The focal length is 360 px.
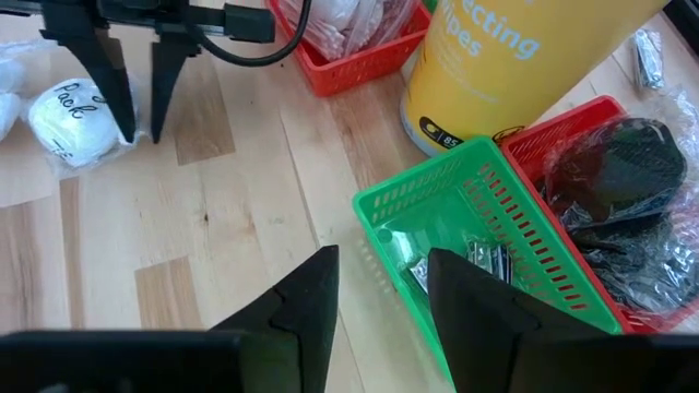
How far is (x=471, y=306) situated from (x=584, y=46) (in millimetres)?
163

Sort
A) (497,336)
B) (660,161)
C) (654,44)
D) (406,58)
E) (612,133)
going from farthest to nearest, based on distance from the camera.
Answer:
(654,44) → (406,58) → (612,133) → (660,161) → (497,336)

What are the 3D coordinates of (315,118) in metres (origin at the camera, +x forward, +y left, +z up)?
(0.310, 0.030, 0.069)

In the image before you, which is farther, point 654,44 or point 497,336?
point 654,44

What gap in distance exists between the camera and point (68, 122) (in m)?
0.251

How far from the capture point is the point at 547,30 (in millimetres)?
165

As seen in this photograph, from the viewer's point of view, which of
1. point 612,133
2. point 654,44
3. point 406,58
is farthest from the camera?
point 654,44

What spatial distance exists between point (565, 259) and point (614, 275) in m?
0.042

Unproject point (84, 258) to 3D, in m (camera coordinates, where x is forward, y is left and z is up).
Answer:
(0.253, 0.191, -0.044)

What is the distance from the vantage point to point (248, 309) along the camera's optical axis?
0.067 meters

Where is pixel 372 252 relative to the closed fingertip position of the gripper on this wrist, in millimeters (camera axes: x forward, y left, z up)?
(166, -8, -24)

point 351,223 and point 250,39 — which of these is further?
point 351,223

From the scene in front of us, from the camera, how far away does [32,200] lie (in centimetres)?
26.4

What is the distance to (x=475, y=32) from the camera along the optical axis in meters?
0.189

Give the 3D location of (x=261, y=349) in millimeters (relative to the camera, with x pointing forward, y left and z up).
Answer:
(43, 11, -18)

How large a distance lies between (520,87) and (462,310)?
0.556 ft

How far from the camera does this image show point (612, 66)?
0.366m

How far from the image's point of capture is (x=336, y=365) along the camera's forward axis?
0.246 m

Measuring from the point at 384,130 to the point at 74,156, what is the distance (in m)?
0.240

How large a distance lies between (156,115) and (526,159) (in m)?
0.292

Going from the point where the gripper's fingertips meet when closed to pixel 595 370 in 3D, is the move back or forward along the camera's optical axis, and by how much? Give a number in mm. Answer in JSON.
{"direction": "back", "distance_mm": 66}

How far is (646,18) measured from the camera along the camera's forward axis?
163 millimetres

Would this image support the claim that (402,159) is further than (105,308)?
Yes

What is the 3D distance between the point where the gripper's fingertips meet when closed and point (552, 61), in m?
0.149

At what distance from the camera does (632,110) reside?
34.9 centimetres

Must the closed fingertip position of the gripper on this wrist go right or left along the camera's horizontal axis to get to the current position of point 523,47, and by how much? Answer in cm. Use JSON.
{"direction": "right", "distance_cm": 7.8}

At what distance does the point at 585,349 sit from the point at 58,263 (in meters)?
0.316
